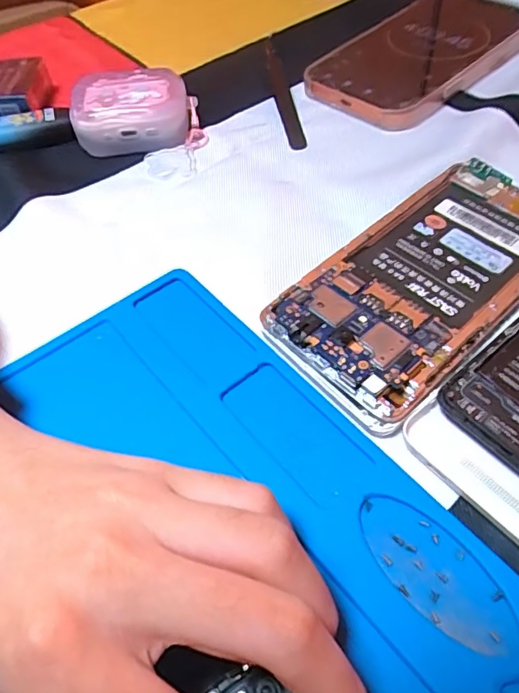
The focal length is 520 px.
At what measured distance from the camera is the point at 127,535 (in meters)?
0.125

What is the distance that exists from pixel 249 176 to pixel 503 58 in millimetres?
200

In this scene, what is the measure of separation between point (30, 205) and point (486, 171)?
0.754 feet

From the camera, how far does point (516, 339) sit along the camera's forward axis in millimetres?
195

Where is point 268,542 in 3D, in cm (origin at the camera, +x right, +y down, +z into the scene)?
(0.2, 4.7, 12.4)

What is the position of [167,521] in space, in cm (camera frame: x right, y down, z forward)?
(-2.3, 4.4, 13.2)

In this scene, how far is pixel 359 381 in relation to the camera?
187 millimetres

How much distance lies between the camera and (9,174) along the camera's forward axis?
30.4 cm

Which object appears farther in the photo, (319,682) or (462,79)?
(462,79)

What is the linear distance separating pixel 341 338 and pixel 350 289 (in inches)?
1.06

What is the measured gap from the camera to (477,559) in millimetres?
158

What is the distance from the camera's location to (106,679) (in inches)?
4.19

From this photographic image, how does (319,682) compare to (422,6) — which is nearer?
(319,682)

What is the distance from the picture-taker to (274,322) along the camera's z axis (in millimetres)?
208

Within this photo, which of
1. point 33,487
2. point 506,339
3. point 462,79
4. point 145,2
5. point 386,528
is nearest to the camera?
point 33,487

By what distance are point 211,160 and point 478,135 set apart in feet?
0.484

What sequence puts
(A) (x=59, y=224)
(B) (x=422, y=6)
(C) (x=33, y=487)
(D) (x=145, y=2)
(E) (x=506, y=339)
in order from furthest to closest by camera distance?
(D) (x=145, y=2)
(B) (x=422, y=6)
(A) (x=59, y=224)
(E) (x=506, y=339)
(C) (x=33, y=487)

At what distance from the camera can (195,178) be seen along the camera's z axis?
0.287 metres

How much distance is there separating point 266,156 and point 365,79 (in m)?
0.080

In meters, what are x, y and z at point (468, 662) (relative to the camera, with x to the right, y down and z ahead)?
(0.058, 0.088, 0.143)

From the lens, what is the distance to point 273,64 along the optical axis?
0.340 meters

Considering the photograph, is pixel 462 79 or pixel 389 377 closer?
pixel 389 377

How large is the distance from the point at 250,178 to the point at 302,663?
23.7 cm
